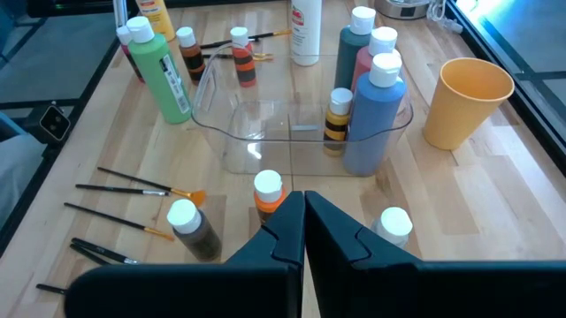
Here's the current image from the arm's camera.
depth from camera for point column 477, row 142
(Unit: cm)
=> Roughly 41.5cm
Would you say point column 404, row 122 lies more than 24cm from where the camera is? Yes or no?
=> Yes
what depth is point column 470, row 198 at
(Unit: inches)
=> Roughly 14.3in
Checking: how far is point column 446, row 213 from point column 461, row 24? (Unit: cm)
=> Roughly 43.8cm
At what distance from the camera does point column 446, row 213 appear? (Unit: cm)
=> Roughly 35.3cm
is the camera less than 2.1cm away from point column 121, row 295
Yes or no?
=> No
